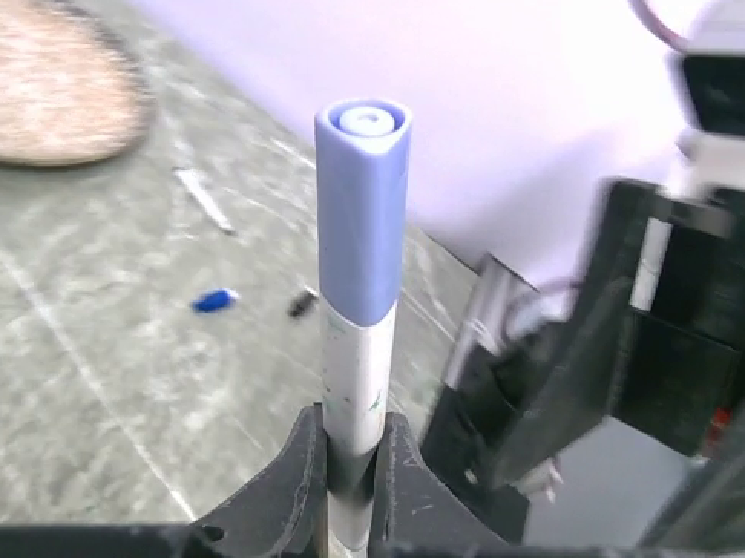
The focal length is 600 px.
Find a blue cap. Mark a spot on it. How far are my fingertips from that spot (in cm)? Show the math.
Where the fingertips would meet: pixel (363, 424), depth ≈ 14.9 cm
Blue cap: pixel (364, 134), depth ≈ 8.0 cm
Ahead = object depth − fingertip depth = 8.0 − 14.9 = -6.9 cm
Right of the fingertips ≈ 0.3 cm
Down from the fingertips ≈ -4.7 cm
Straight-line distance = √(ahead² + right² + down²) = √((-6.9)² + 0.3² + (-4.7)²) = 8.4 cm
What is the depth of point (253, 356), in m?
0.511
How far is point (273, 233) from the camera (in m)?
0.616
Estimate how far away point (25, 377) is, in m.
0.398
